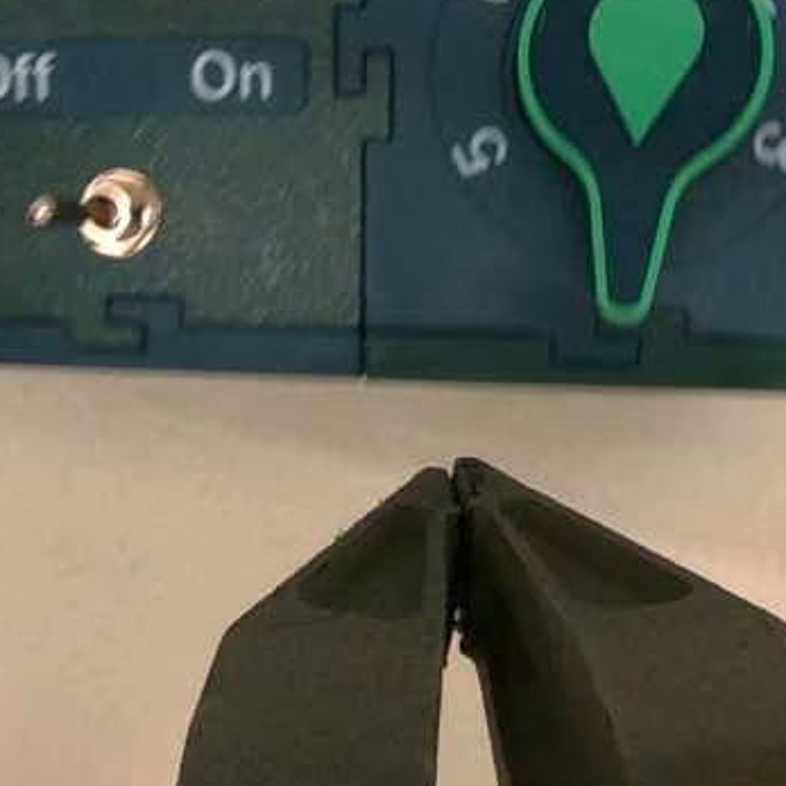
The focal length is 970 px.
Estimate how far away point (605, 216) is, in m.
0.161
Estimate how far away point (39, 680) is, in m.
0.310
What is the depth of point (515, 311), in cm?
18.4
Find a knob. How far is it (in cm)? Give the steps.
Pixel: (642, 89)
Edge pixels: (514, 47), (720, 162)
Size in pixels = sqrt((720 - 514)**2 + (162 - 47)**2) = 236 px
Real size ~ 3.8 cm
Distance = focal length * real size / size in pixels = 970 * 3.8 / 236 = 15.6 cm
